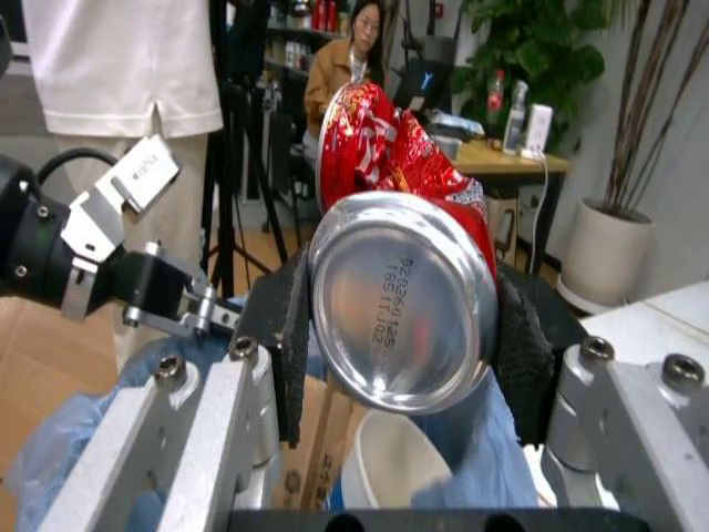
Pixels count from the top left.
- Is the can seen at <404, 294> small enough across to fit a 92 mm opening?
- Yes.
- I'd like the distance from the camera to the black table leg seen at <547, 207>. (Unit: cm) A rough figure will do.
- Approx. 158 cm.
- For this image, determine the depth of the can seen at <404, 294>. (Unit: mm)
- Approx. 117 mm.
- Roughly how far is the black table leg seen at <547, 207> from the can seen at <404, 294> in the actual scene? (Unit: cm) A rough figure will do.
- Approx. 171 cm.
